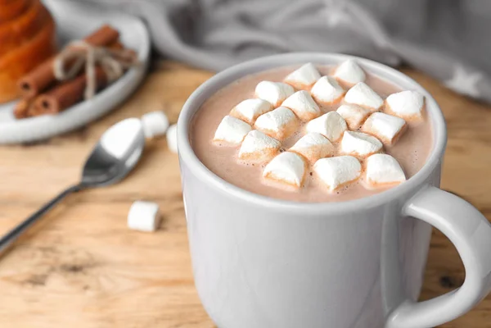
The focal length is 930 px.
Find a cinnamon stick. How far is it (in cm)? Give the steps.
Pixel: (47, 67)
Edges: (20, 91), (114, 29)
Apparent span = √((114 − 20)² + (91 − 29)²) = 113 px
Physical span ≈ 5.3 cm
Distance = focal length × physical span ÷ apparent span = 930 × 5.3 ÷ 113 = 43.6 cm
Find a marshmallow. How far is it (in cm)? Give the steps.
Pixel: (338, 170)
Edges: (316, 173), (361, 168)
Apparent span = √((361 − 316)² + (173 − 168)²) = 45 px
Physical span ≈ 1.4 cm
Distance = focal length × physical span ÷ apparent span = 930 × 1.4 ÷ 45 = 28.9 cm
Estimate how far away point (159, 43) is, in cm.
47.8
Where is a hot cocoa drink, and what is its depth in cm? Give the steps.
Pixel: (313, 134)
Edges: (191, 134), (430, 134)
Apparent span = 430 − 191 = 239 px
Physical span ≈ 8.0 cm
Distance = focal length × physical span ÷ apparent span = 930 × 8.0 ÷ 239 = 31.1 cm
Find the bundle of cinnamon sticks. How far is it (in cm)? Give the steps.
Pixel: (65, 90)
Edges: (14, 114), (119, 41)
Apparent span = √((119 − 14)² + (114 − 41)²) = 128 px
Physical span ≈ 6.0 cm
Distance = focal length × physical span ÷ apparent span = 930 × 6.0 ÷ 128 = 43.6 cm
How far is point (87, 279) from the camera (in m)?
0.362
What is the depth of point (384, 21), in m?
0.462
